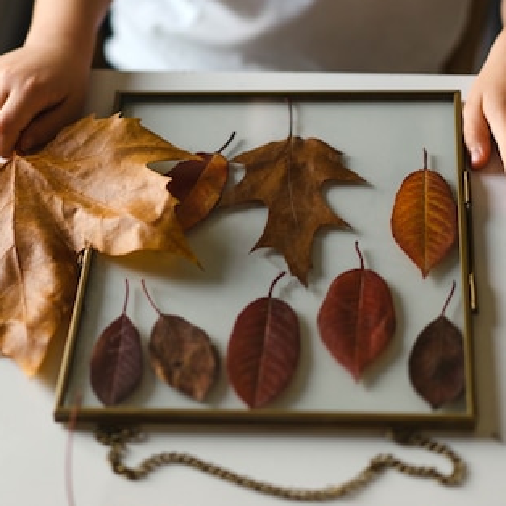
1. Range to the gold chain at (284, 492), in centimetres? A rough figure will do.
70
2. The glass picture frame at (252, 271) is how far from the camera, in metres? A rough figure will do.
0.78
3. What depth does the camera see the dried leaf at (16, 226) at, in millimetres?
798
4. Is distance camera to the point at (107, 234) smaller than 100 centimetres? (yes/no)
yes
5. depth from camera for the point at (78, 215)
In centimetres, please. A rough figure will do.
80
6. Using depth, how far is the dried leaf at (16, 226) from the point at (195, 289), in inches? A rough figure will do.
4
